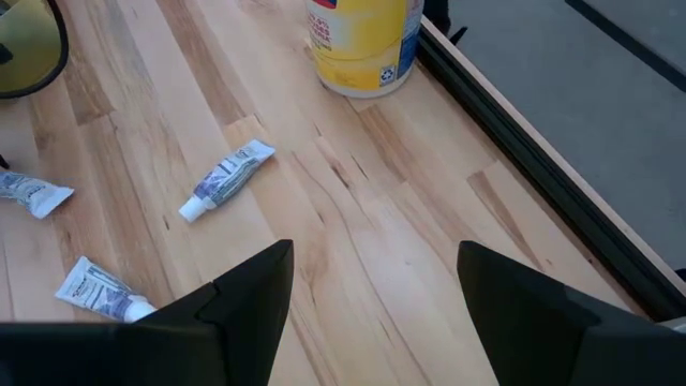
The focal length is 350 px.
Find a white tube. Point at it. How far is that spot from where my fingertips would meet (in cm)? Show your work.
Where the fingertips would meet: at (376, 254), depth ≈ 10.9 cm
White tube: at (41, 196), depth ≈ 32.1 cm
Ahead = object depth - fingertip depth = 32.1 - 10.9 = 21.2 cm
Right of the fingertips ≈ -29.1 cm
Down from the fingertips ≈ -1.7 cm
Straight-line distance = √(ahead² + right² + down²) = √(21.2² + (-29.1)² + (-1.7)²) = 36.0 cm
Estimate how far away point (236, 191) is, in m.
0.329
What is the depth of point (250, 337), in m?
0.070
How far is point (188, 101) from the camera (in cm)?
37.6
